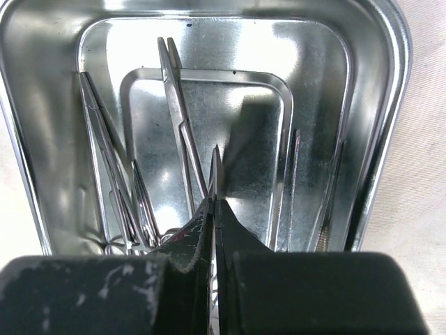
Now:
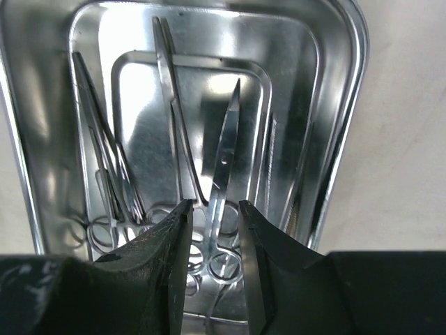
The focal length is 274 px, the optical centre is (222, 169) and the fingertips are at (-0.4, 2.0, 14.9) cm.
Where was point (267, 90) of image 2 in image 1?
[288, 104]
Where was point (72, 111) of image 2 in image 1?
[85, 132]
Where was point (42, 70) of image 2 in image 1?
[50, 93]
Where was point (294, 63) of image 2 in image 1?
[319, 72]
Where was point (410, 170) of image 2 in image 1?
out of view
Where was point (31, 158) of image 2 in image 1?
[41, 181]
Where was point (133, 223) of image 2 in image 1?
[147, 246]
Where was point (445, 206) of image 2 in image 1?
out of view
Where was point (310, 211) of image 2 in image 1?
[342, 238]
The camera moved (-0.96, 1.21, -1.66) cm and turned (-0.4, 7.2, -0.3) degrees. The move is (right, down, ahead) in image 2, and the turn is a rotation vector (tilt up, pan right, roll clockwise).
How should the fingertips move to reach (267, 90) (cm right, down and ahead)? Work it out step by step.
Same point in image 1: (288, 104)
Lens distortion: small
Corrected for the turn = (288, 104) rotated by (0.4, -7.2, 0.3) degrees = (253, 104)
Parallax in x = 253 - 267 = -14 px
Pixels from centre = 253 - 222 = 31 px
Depth = (focal length * move right - pixels from centre * move ahead) / parallax = (274 * (-0.96) - 31 * (-1.66)) / (-14) = (-263.04 - (-51.46)) / (-14) = -211.58 / (-14) = 15.1 cm
Right of the camera = (x - centre x) * depth / focal length = (267 - 222) * 15.1 / 274 = 2.5 cm
Down from the camera = (y - centre y) * depth / focal length = (90 - 169) * 15.1 / 274 = -4.4 cm
From the fingertips = (right, down, depth) - fingertips = (2.5, -4.4, 15.1) - (-0.4, 2.0, 14.9) = (2.9, -6.4, 0.2) cm
Would the fingertips close on that exact spot? no
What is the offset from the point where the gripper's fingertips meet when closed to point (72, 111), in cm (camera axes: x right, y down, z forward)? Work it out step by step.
Same point in image 1: (85, 132)
Lens distortion: small
Corrected for the turn = (85, 132) rotated by (0.4, -7.2, 0.3) degrees = (39, 126)
Parallax in x = 39 - 72 = -33 px
Pixels from centre = 39 - 222 = -183 px
Depth = (focal length * move right - pixels from centre * move ahead) / parallax = (274 * (-0.96) - (-183) * (-1.66)) / (-33) = (-263.04 - 303.78) / (-33) = -566.82 / (-33) = 17.2 cm
Right of the camera = (x - centre x) * depth / focal length = (72 - 222) * 17.2 / 274 = -9.4 cm
Down from the camera = (y - centre y) * depth / focal length = (111 - 169) * 17.2 / 274 = -3.6 cm
From the fingertips = (right, down, depth) - fingertips = (-9.4, -3.6, 17.2) - (-0.4, 2.0, 14.9) = (-9.0, -5.6, 2.3) cm
Would the fingertips close on that exact spot? no
